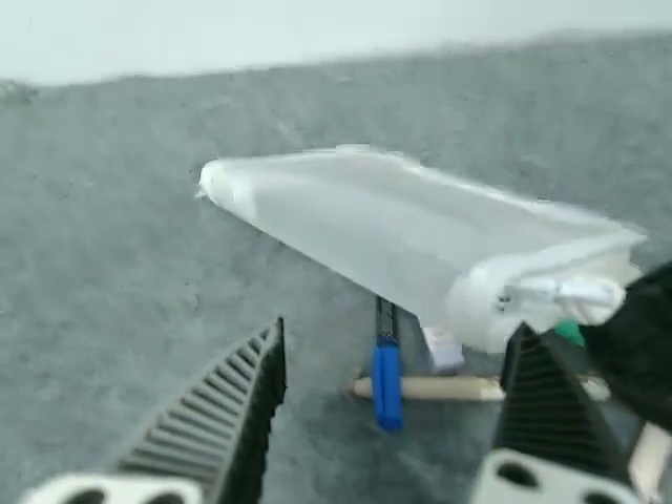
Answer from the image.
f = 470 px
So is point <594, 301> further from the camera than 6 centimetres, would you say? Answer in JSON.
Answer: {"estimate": true}
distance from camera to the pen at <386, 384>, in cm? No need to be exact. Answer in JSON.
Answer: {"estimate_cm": 22}
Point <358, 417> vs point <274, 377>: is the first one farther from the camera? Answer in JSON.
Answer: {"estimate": true}
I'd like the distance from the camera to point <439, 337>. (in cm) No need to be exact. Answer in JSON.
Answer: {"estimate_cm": 24}
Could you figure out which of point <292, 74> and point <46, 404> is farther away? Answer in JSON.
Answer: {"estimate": "point <292, 74>"}
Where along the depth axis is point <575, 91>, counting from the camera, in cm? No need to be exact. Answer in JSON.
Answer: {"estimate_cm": 35}
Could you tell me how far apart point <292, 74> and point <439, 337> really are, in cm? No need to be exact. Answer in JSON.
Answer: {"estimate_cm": 30}
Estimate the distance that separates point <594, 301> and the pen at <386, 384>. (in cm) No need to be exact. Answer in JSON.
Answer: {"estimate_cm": 12}
